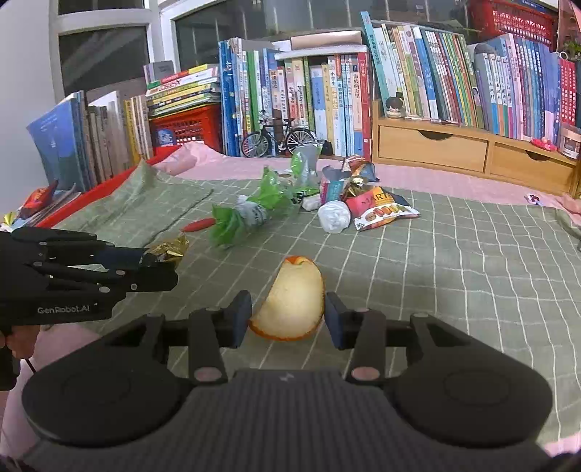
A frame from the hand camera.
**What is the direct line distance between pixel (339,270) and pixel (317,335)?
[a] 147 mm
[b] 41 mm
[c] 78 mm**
[c]

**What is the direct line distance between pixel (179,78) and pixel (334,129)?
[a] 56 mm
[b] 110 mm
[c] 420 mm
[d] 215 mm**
[c]

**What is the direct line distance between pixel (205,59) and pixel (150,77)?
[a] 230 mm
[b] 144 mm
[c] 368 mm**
[a]

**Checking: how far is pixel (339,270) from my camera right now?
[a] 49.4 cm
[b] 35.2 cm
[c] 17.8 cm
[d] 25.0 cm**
[d]

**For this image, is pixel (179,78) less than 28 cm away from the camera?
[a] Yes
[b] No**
[b]

